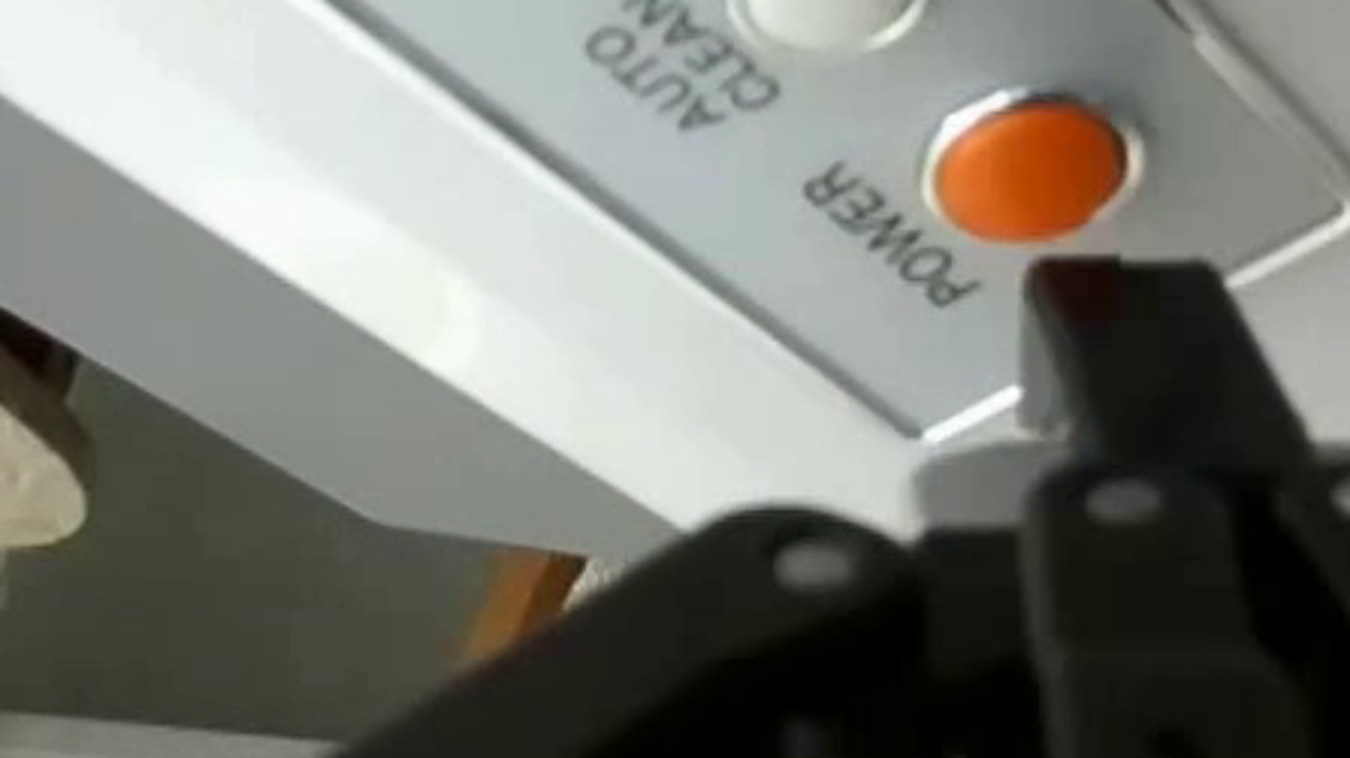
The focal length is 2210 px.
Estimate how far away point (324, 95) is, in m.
0.165
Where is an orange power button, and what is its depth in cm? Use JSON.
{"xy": [1028, 167], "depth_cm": 17.3}
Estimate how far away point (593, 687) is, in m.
0.108
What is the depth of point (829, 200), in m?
0.177
